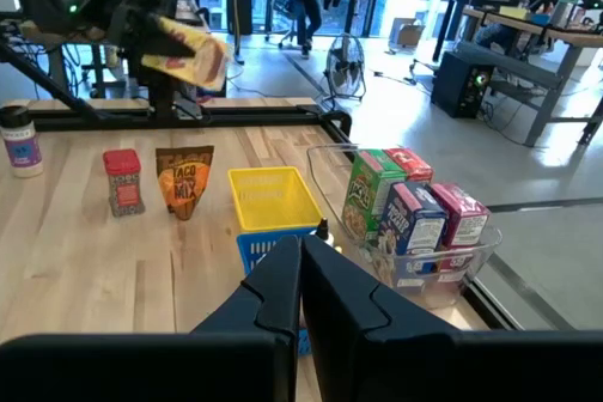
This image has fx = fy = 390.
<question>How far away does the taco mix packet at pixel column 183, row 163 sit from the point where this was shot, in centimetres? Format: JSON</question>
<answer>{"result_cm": 54.6}</answer>
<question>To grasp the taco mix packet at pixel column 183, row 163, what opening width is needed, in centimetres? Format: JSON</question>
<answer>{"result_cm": 6.8}</answer>
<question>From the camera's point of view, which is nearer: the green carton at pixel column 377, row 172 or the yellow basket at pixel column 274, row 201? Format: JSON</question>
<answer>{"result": "green carton"}</answer>
